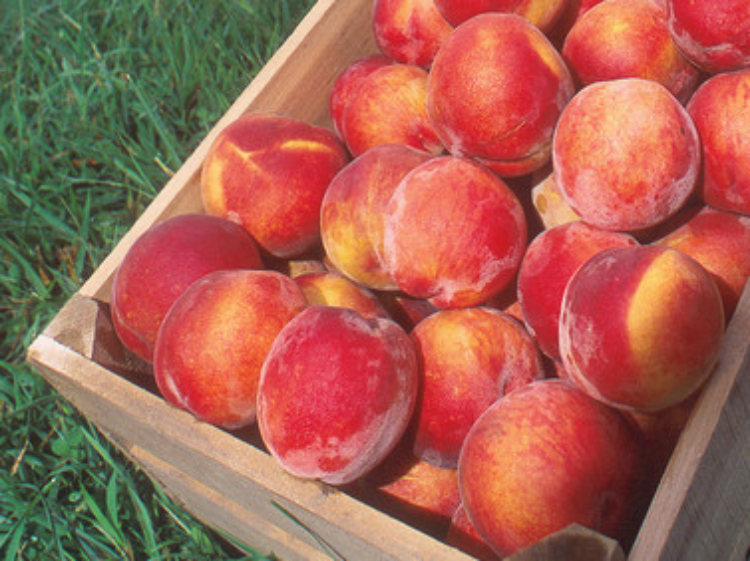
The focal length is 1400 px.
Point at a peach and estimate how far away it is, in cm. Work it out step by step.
Position in the image: (550, 466)
Endpoints: (460, 482), (639, 450)
Span in pixels = √((639 − 460)² + (482 − 450)²) = 182 px
True span ≈ 7.3 cm
Distance from the camera = focal length × true span ÷ span in pixels = 1400 × 7.3 ÷ 182 = 56.2 cm
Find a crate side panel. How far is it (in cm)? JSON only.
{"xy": [285, 82], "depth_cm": 75.2}
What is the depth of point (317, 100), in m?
0.777
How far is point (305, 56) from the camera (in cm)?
76.1
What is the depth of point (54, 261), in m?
0.897
